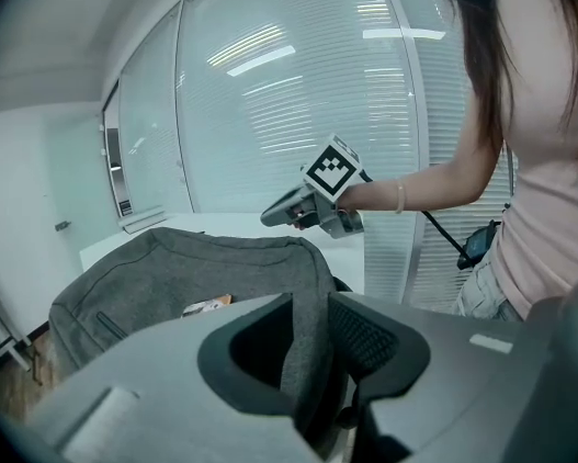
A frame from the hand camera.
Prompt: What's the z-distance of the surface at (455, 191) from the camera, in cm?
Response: 17.8

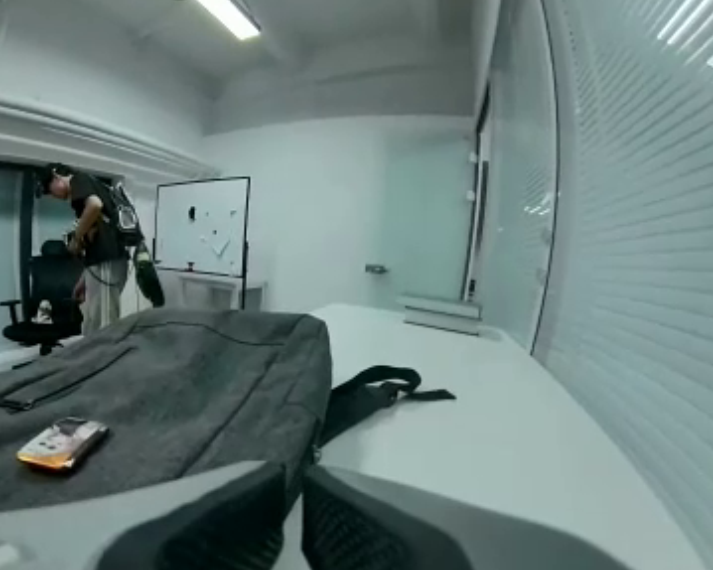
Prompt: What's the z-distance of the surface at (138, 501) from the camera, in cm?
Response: 5.1

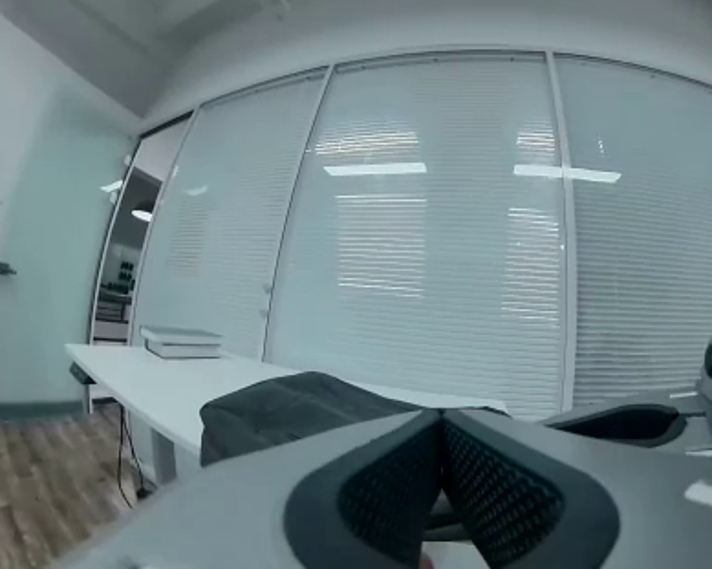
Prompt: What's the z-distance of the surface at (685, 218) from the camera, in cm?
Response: 54.0

